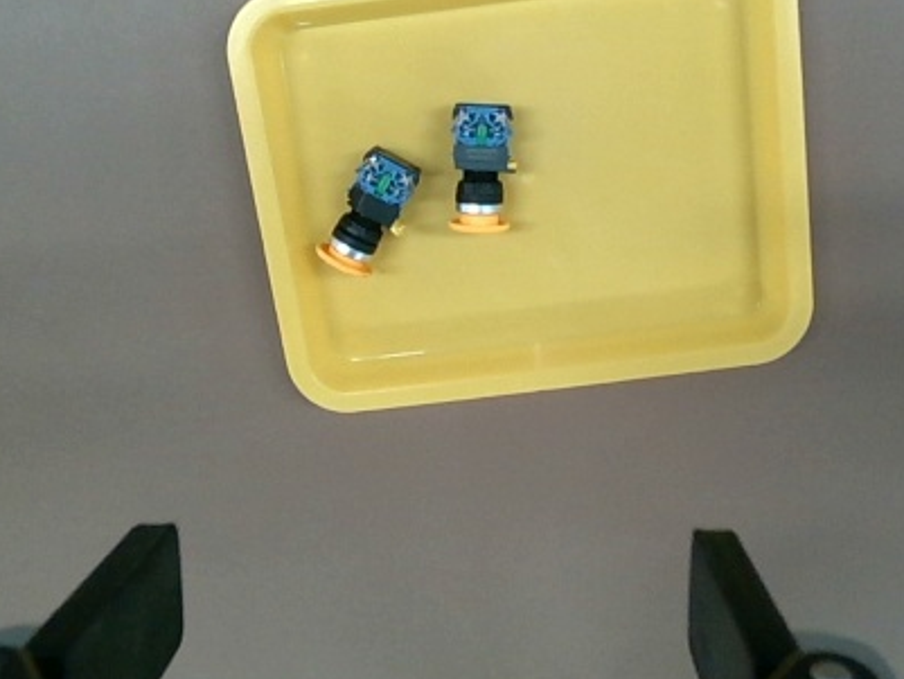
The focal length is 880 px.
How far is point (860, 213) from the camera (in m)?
0.557
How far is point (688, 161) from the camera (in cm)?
55.2
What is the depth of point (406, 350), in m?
0.581
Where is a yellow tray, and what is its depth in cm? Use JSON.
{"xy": [641, 59], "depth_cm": 53.8}
